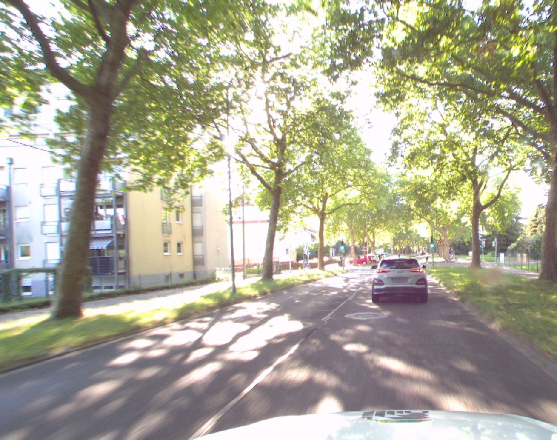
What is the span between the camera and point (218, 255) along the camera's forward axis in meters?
43.6

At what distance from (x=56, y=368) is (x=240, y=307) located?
283 inches

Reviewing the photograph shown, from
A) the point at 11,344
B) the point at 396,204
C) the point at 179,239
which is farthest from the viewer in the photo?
the point at 396,204

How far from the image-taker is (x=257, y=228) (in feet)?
222

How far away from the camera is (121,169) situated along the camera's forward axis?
45.8 feet

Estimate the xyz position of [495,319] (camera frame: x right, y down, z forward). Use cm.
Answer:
(464, 211, 792)

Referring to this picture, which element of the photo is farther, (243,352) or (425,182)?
(425,182)

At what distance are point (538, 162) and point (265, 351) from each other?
23.1m

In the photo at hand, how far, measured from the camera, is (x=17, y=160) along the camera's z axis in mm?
36542

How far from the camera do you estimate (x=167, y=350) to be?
756 cm

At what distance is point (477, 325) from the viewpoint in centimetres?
783

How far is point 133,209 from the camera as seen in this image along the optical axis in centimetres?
3412

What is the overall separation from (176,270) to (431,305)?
3015 cm

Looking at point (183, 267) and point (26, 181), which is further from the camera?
point (183, 267)

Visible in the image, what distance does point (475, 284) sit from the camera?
50.0 feet

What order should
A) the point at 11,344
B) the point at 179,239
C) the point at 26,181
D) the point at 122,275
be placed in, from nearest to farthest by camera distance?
the point at 11,344, the point at 122,275, the point at 26,181, the point at 179,239

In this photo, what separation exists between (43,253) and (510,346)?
1406 inches

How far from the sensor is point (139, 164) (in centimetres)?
1784

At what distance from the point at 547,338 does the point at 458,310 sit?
466 centimetres

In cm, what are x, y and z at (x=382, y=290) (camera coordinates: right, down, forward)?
(325, 214, 1237)

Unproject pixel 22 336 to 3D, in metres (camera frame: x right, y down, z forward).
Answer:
(-4.76, 2.30, 9.55)

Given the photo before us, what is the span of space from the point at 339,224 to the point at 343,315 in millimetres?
51711

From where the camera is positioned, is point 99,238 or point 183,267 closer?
point 99,238
